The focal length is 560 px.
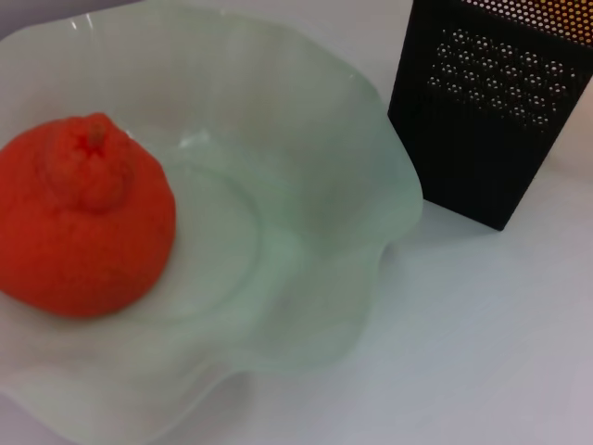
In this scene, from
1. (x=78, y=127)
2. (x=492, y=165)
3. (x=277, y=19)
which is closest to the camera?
(x=78, y=127)

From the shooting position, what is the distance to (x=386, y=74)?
35.5 cm

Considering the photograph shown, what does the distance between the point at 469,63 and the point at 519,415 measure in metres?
0.147

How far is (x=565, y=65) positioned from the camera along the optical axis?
21.8cm

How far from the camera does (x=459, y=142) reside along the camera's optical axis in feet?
0.865

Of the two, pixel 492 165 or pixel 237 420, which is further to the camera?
pixel 492 165

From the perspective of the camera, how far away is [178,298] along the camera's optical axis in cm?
25.8

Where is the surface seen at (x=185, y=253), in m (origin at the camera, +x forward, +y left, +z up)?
(0.274, 0.051, -0.014)

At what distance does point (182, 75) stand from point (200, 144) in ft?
0.123

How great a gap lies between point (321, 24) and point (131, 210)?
0.215 meters

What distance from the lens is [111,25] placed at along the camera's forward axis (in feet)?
0.951

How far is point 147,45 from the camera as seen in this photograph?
0.296 m

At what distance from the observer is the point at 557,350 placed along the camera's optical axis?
0.826 ft

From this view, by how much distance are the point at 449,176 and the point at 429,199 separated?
0.022 m

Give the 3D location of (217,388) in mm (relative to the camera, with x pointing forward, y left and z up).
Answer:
(238, 31, -69)

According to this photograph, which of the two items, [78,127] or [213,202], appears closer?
[78,127]

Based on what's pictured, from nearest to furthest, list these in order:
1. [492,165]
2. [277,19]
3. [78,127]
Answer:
[78,127] < [492,165] < [277,19]

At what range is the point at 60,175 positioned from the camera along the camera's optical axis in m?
0.213

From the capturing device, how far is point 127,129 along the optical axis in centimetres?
30.8

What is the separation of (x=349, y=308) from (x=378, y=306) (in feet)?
0.137

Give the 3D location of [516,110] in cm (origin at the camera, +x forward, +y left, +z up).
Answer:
(23.8, -9.5, 4.8)

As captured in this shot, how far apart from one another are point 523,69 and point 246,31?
13.9 centimetres
